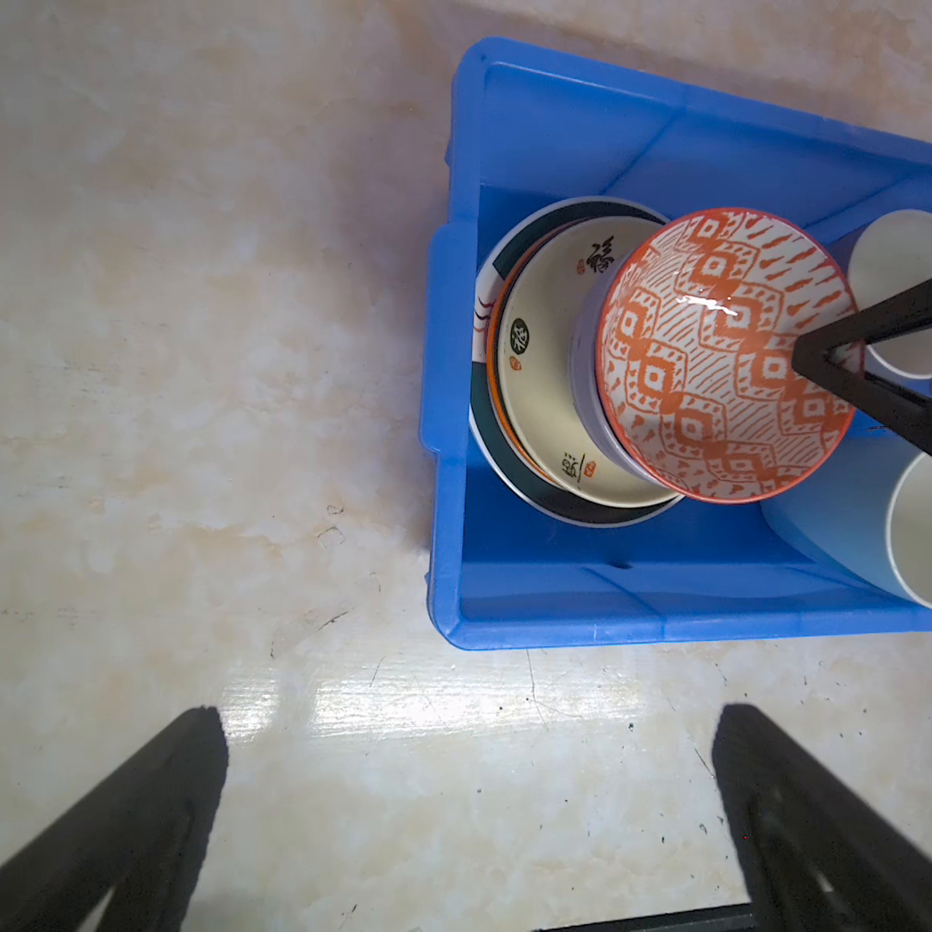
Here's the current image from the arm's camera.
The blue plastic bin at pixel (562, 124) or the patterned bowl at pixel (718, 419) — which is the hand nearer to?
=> the patterned bowl
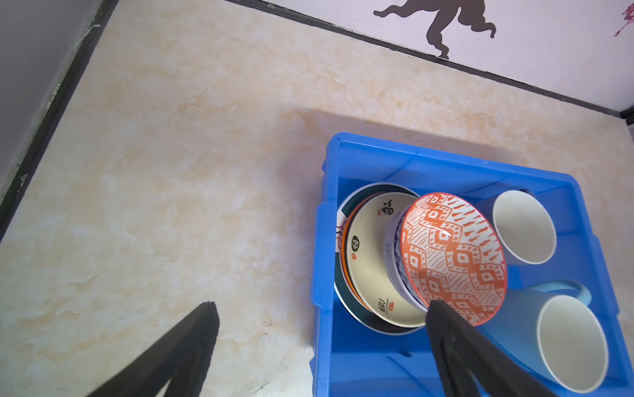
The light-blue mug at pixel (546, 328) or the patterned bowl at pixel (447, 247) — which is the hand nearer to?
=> the patterned bowl
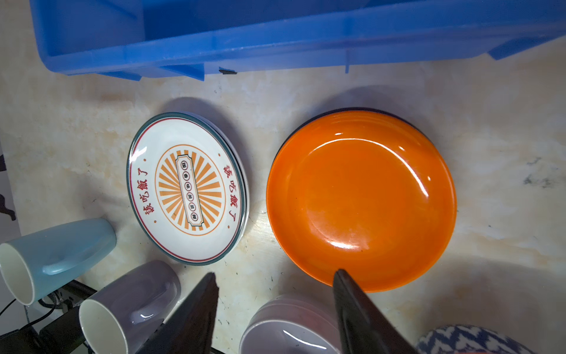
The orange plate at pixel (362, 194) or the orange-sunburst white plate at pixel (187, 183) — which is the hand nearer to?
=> the orange plate
